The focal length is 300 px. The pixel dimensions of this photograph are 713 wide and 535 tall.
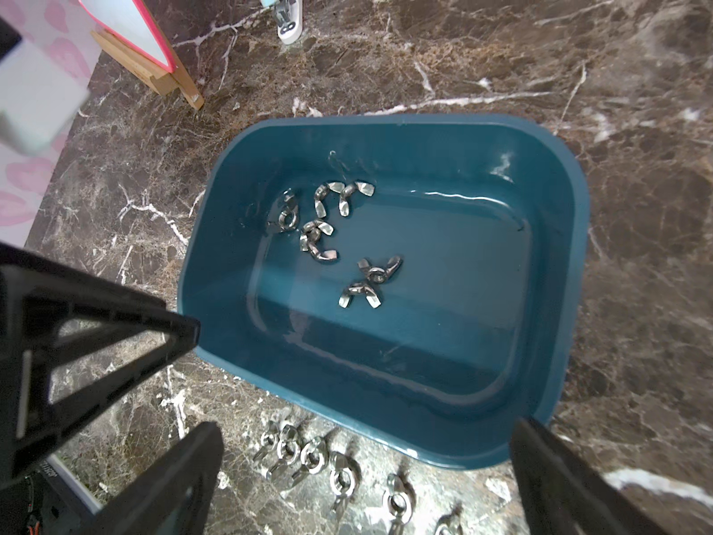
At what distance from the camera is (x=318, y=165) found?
25.5 cm

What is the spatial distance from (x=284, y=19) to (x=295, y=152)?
0.555 ft

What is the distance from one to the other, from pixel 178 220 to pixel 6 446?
0.925 feet

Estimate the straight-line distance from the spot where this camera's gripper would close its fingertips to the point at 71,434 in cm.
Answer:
11.1

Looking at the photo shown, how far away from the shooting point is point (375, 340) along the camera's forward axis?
222mm

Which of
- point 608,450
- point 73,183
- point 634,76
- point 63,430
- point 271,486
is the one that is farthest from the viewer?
point 73,183

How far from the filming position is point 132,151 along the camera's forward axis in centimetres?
41.2

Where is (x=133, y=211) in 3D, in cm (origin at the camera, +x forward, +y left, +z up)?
(38.4, 28.3, 6.5)

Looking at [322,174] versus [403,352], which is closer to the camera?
[403,352]

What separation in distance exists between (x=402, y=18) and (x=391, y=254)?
211 mm

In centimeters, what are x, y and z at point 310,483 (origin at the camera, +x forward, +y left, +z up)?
(22.3, 3.4, -15.0)

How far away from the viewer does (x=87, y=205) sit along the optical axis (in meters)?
0.430

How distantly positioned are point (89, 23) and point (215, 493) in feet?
2.358

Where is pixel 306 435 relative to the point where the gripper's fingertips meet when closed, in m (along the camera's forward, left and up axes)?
(0.137, 0.041, -0.071)

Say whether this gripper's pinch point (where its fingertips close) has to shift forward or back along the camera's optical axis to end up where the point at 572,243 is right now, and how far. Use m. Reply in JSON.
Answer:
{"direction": "forward", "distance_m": 0.035}

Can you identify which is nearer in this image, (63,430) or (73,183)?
(63,430)

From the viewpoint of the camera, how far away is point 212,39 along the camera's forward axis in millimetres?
390

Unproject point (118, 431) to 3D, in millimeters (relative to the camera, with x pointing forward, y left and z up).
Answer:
(314, 247, -159)

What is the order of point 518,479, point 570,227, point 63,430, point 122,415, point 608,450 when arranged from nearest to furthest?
1. point 518,479
2. point 63,430
3. point 570,227
4. point 608,450
5. point 122,415

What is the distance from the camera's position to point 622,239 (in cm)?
17.8

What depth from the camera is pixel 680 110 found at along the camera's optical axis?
0.180 m

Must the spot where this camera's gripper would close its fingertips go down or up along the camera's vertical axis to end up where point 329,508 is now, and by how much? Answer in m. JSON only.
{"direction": "down", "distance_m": 0.110}

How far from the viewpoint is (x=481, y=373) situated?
0.191 metres

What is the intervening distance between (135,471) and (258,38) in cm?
45.2

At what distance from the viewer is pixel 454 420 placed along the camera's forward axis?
0.181 m

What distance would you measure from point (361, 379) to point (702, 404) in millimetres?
186
